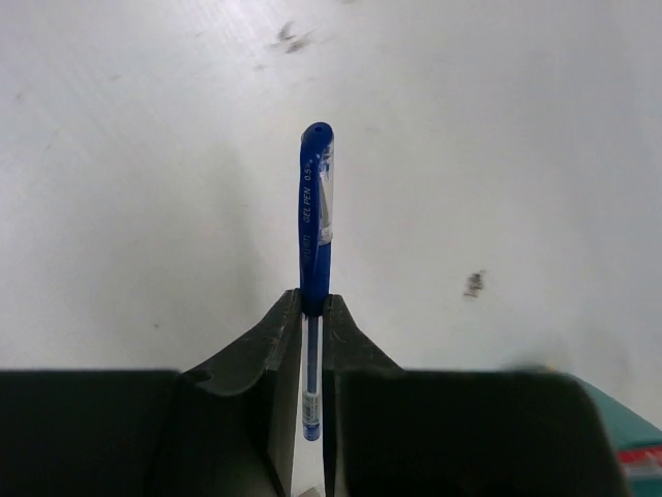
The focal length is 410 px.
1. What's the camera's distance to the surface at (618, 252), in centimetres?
About 31.0 centimeters
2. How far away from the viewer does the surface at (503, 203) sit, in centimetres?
About 26.5 centimeters
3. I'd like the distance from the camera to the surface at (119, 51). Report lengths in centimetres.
About 17.9 centimeters
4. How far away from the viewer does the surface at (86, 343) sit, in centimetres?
About 21.7 centimeters
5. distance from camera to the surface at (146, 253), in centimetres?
About 21.1 centimeters
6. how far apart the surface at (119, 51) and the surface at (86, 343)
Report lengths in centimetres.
About 14.9 centimeters
